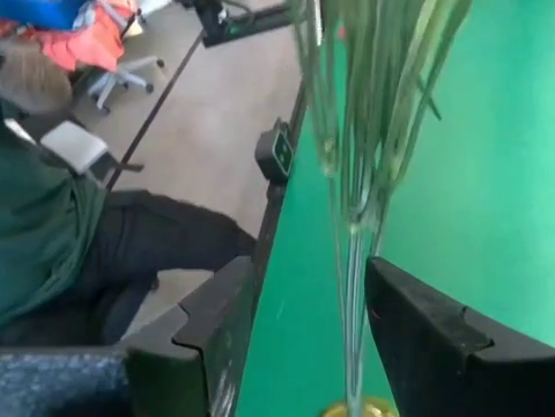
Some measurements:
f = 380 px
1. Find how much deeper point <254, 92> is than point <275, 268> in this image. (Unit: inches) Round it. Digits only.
76
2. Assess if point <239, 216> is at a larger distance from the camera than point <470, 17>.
Yes.
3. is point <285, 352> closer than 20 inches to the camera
Yes.
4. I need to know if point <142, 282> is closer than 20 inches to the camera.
No.
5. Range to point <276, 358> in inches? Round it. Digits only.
13
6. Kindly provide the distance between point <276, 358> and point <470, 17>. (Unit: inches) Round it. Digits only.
22
